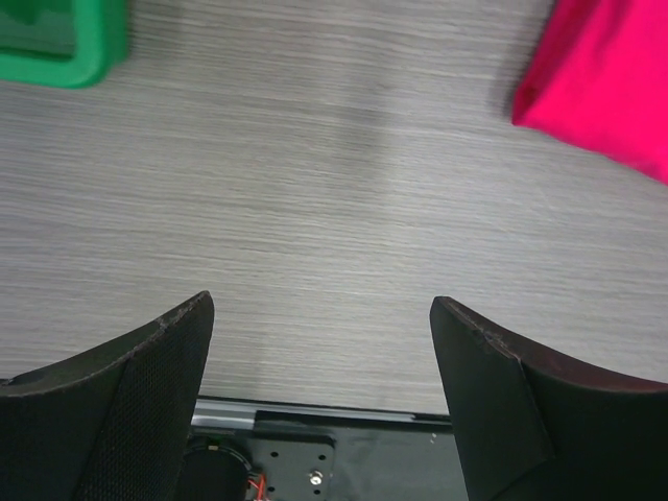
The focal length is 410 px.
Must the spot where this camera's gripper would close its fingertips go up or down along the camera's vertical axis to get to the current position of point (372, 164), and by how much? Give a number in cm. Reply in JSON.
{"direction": "up", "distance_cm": 7.6}

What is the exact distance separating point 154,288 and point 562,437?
0.282 meters

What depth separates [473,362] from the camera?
109mm

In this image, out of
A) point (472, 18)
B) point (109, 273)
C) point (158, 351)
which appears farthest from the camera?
point (109, 273)

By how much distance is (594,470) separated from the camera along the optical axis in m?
0.064

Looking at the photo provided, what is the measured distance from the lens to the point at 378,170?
272 mm

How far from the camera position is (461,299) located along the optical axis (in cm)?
30.7

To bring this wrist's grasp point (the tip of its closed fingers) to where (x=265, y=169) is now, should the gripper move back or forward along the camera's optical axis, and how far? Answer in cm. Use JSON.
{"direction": "forward", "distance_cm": 12.0}

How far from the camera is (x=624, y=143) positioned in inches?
9.49

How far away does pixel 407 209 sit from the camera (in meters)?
0.282

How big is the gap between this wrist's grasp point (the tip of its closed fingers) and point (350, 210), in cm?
14.0

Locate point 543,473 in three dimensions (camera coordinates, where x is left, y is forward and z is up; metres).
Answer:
(-0.039, 0.076, -0.041)

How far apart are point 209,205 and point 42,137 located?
11.1 cm

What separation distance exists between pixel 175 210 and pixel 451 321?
0.213 m

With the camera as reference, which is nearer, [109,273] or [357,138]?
[357,138]

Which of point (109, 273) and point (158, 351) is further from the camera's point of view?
point (109, 273)

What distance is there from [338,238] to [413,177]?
0.215 feet

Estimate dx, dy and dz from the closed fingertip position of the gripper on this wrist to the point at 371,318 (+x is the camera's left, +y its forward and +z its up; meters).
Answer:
(-0.031, 0.161, -0.032)

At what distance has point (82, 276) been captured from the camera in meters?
0.290

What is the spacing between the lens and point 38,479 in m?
0.061

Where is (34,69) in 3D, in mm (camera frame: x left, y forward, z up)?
(139, 187, 85)

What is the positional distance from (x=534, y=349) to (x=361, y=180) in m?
0.195

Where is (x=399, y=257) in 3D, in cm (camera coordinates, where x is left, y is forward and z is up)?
(-4.6, 29.4, -0.3)

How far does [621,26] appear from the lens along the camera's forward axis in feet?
0.709

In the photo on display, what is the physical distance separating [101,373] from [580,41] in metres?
0.265

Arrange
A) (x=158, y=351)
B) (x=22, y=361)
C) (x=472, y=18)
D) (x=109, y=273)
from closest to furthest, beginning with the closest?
1. (x=158, y=351)
2. (x=472, y=18)
3. (x=109, y=273)
4. (x=22, y=361)

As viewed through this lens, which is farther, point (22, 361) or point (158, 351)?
point (22, 361)
